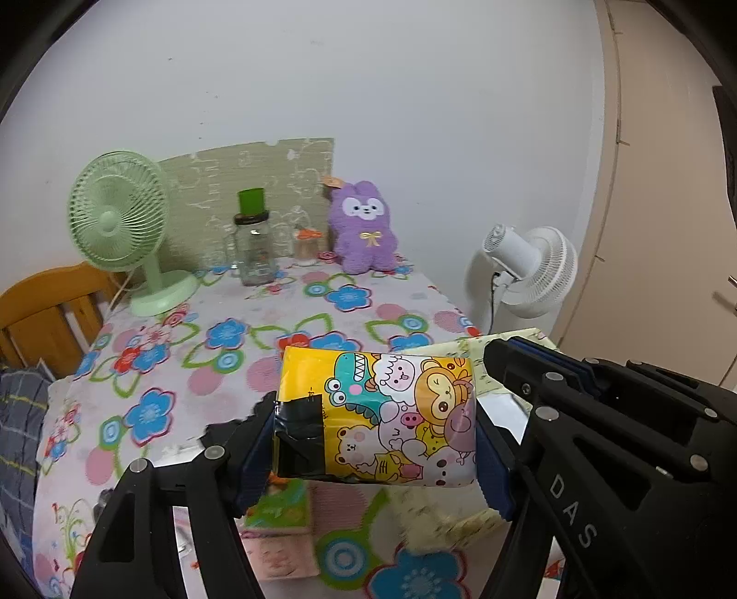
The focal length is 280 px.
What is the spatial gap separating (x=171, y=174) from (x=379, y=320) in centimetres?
56.1

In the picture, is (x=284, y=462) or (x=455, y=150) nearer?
(x=284, y=462)

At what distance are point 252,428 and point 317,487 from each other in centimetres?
18.1

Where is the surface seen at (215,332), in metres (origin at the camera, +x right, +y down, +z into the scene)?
(-0.248, 0.016, 0.403)

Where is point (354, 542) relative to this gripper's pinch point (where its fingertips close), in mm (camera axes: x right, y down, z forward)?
(-14, 149, 54)

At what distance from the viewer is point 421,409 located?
9.7 cm

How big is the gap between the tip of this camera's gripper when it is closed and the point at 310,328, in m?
0.311

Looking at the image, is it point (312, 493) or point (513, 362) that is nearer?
point (513, 362)

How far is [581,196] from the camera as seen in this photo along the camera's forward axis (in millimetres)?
847

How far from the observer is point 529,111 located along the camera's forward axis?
602 mm

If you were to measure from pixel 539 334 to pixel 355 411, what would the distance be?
258 mm

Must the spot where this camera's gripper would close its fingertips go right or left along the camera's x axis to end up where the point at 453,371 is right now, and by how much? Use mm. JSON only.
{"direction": "right", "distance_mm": 32}

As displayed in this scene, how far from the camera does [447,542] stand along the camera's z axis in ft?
0.373

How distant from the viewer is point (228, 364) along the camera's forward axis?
349 mm

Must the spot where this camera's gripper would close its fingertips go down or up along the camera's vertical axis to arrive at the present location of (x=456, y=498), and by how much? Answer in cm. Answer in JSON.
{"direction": "down", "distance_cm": 12.3}

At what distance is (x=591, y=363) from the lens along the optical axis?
0.091 meters

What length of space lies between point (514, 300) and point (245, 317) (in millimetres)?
676

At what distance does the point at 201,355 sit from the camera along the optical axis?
359 millimetres

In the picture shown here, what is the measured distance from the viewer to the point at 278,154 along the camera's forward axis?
522 millimetres

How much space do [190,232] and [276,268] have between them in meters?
0.250

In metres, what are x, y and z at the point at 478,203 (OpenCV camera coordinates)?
(0.318, -0.352, 0.749)

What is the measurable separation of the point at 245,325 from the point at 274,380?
0.457 feet

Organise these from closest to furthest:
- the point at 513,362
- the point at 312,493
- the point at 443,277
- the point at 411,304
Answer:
1. the point at 513,362
2. the point at 312,493
3. the point at 411,304
4. the point at 443,277

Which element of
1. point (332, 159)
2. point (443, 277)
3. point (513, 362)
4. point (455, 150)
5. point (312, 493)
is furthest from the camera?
point (443, 277)

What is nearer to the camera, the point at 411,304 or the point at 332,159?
the point at 411,304

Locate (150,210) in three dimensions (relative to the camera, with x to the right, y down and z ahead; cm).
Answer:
(-35.0, -17.7, 32.2)

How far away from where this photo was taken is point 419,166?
2.097 ft
